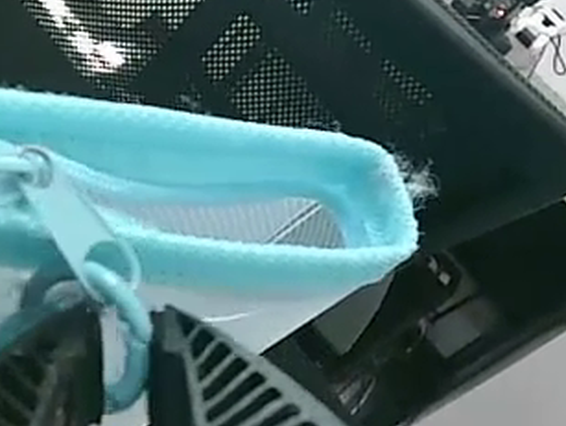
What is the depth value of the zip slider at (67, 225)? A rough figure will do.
12cm.
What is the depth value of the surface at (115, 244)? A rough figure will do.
13cm.
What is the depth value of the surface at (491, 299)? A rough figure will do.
151cm.
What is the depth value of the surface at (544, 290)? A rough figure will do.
147cm.
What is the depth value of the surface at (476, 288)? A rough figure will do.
151cm.
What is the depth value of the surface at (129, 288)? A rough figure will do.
13cm.
